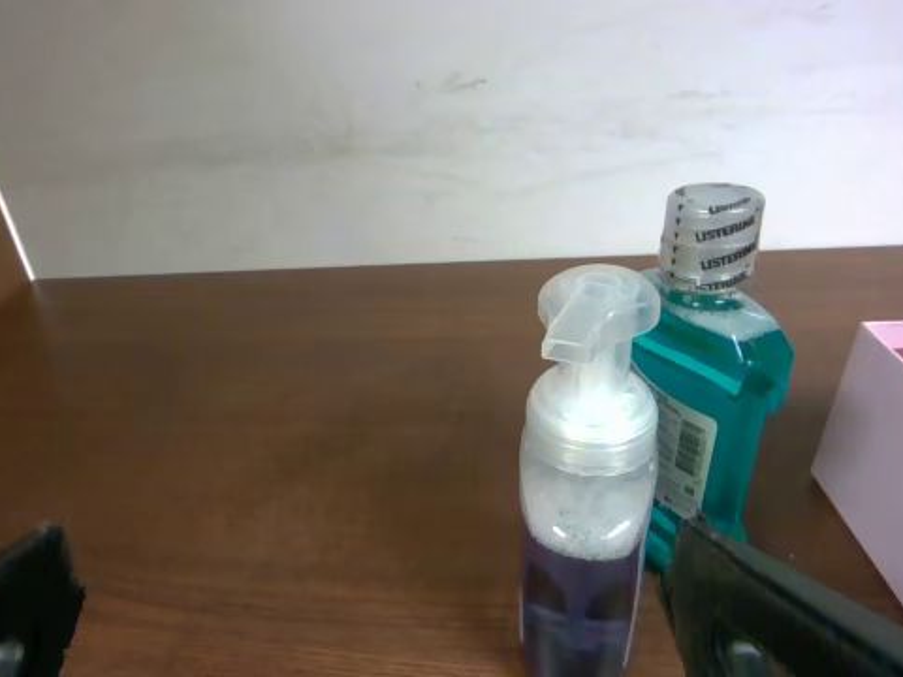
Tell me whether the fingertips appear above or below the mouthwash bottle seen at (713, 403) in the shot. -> Below.
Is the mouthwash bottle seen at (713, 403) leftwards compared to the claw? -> No.
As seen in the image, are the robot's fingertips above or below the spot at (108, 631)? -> Above.
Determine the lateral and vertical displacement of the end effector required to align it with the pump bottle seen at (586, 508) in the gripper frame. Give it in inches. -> 2.7 in right / 2.4 in down.
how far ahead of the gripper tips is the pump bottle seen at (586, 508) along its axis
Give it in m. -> 0.081 m.
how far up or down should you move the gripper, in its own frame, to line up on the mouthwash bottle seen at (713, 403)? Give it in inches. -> 1.9 in down.
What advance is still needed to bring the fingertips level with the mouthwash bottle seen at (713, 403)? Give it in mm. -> 122 mm.
